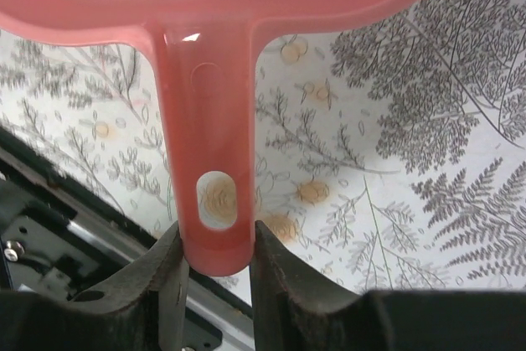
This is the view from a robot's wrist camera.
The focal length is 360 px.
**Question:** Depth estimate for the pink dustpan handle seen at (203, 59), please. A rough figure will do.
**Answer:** 9 centimetres

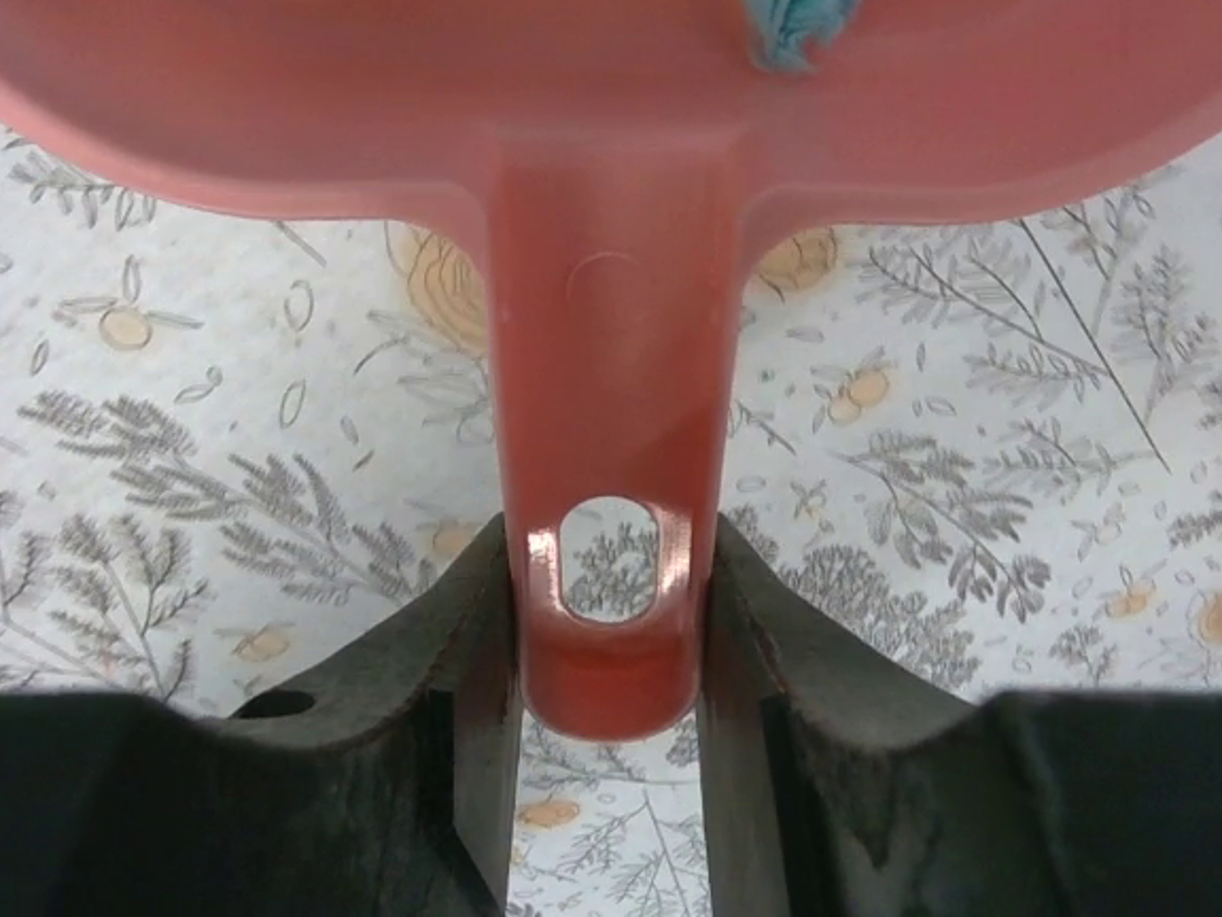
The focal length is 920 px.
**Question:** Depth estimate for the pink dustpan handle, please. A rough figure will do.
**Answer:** 9 centimetres

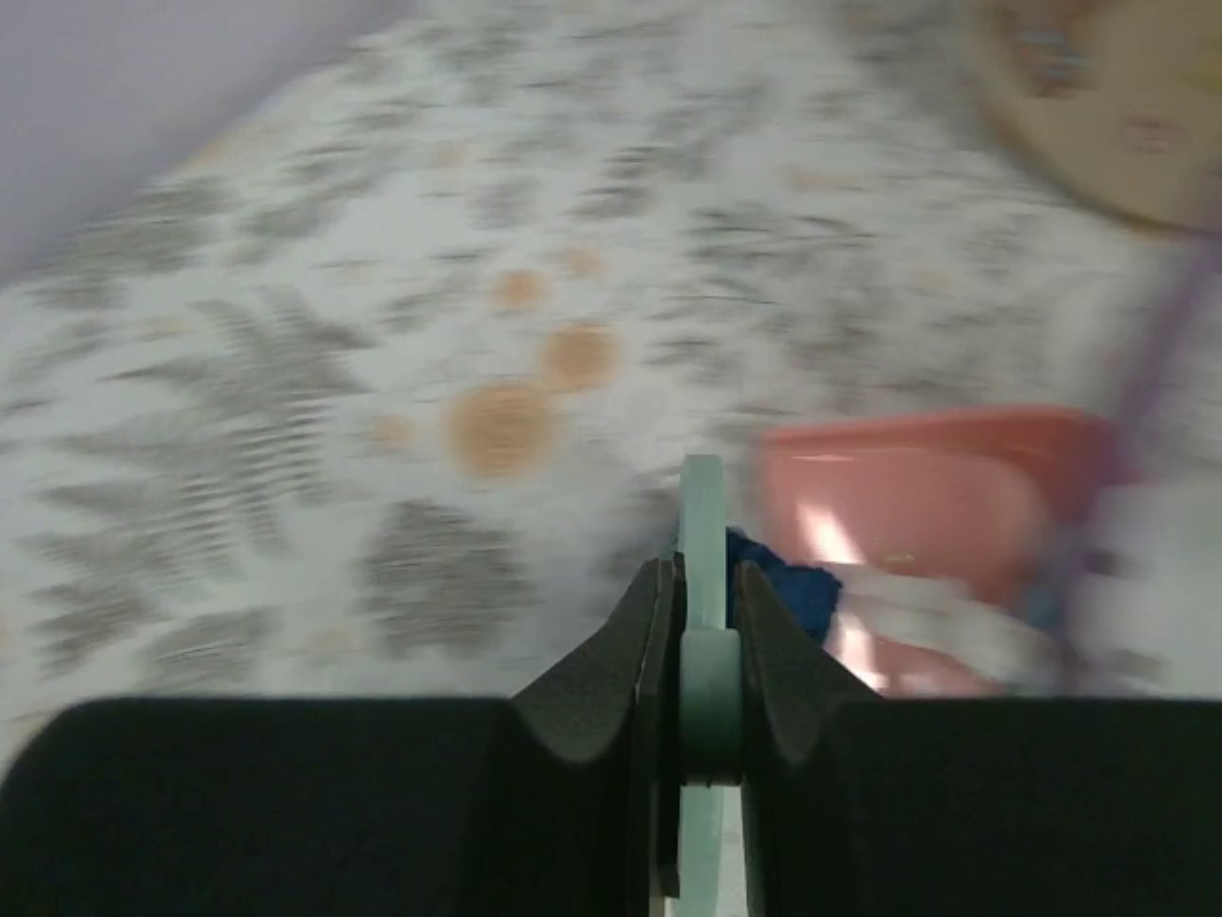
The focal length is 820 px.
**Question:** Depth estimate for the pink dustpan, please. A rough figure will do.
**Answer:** 29 centimetres

